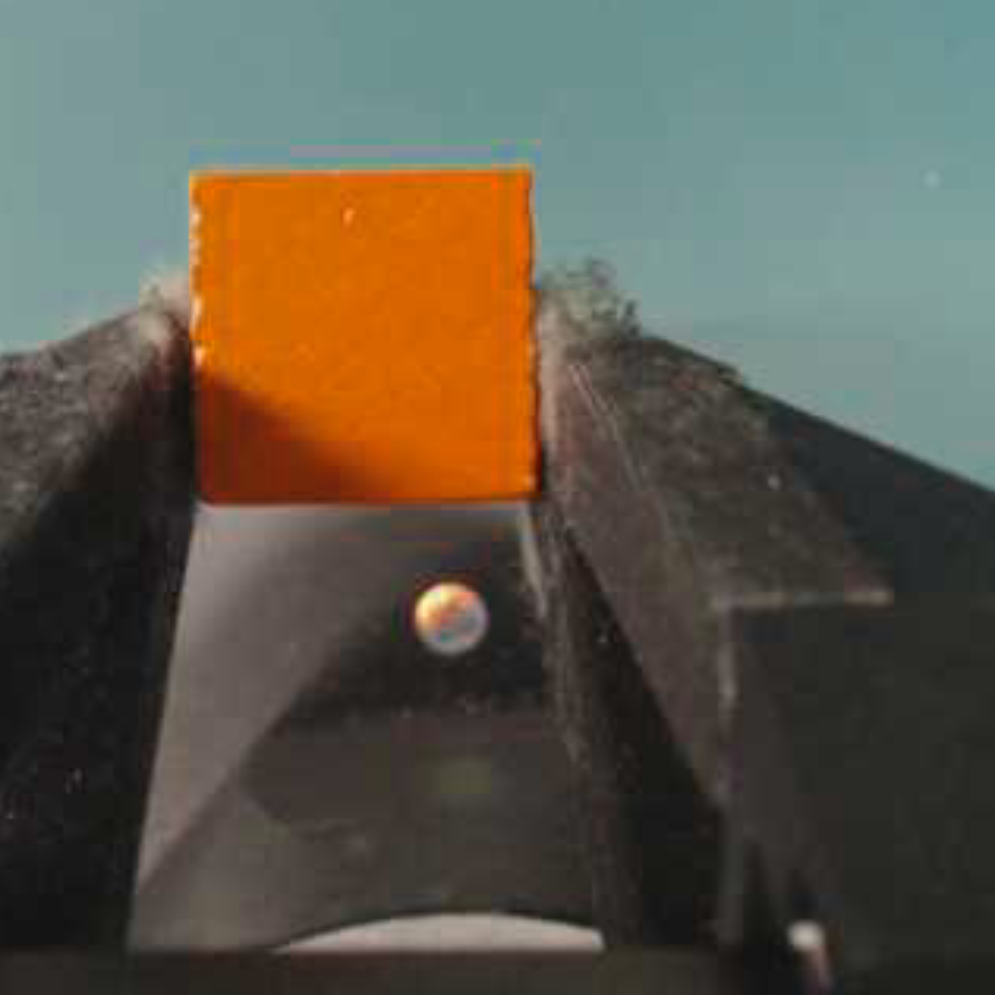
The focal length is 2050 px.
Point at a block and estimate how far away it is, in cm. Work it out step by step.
Pixel: (366, 351)
Edge pixels: (193, 339), (530, 334)
Span in pixels = sqrt((530 - 193)**2 + (339 - 334)**2) = 337 px
Actual span ~ 2.5 cm
Distance from the camera = focal length * actual span / span in pixels = 2050 * 2.5 / 337 = 15.2 cm
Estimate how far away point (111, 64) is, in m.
0.324
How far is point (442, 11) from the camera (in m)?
0.323
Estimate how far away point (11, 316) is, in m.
0.325
